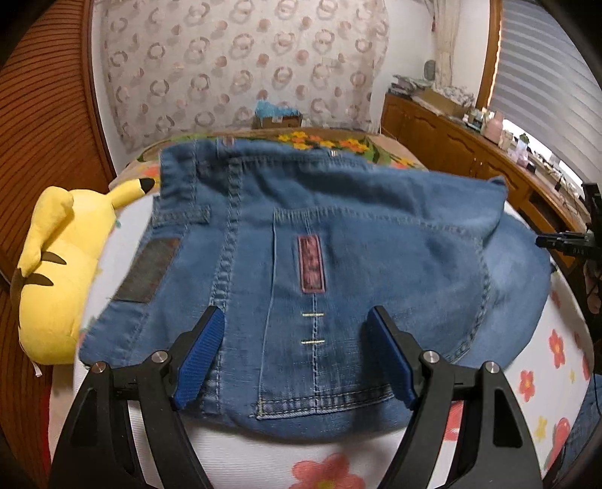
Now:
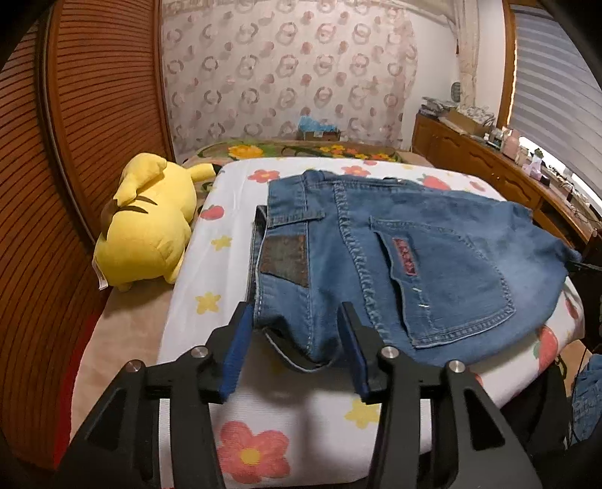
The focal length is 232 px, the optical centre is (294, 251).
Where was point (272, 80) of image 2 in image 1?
[225, 63]
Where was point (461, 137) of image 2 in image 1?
[438, 118]
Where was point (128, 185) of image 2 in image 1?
[31, 243]
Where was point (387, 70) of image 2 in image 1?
[354, 47]
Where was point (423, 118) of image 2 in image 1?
[393, 97]
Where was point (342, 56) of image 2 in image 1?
[304, 33]
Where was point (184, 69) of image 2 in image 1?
[128, 60]
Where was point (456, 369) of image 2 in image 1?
on the gripper
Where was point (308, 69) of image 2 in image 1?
[265, 49]
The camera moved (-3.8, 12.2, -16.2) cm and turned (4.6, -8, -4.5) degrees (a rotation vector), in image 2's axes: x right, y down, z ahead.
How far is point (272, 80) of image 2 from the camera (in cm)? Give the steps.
In image 1: (225, 63)
Lens distortion: too large to triangulate
Depth ≈ 158.0 cm
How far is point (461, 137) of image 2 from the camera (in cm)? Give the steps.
In image 1: (438, 118)
Lens distortion: too large to triangulate
Depth ≈ 133.0 cm
